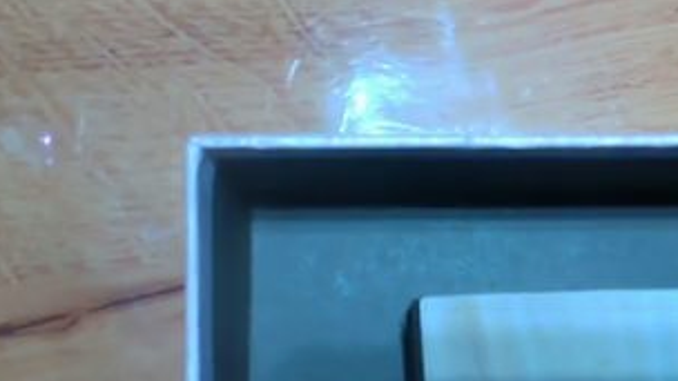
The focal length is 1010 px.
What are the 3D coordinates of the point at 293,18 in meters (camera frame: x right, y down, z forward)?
(-0.012, -0.045, 0.267)

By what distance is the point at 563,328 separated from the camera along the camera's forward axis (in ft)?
0.624

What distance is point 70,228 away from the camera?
0.263 metres

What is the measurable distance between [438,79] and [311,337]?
7.5cm

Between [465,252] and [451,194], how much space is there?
0.021 m

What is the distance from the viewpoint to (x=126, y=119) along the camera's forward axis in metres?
0.265

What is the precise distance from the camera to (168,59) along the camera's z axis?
26.7 cm

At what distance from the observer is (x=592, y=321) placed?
190 millimetres

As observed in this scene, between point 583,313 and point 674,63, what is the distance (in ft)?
0.330

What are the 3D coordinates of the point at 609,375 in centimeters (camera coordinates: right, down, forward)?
(5.1, 3.5, 18.9)

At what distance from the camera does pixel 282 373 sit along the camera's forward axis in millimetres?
250

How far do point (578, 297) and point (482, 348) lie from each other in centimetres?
2.1

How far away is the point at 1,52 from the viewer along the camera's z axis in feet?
0.880

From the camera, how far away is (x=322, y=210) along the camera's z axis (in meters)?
0.255

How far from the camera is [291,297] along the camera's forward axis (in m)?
0.252

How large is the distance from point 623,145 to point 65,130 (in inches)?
5.84

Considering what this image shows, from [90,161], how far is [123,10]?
0.135 feet

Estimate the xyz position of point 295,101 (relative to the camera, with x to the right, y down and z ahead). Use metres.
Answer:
(-0.011, -0.023, 0.264)
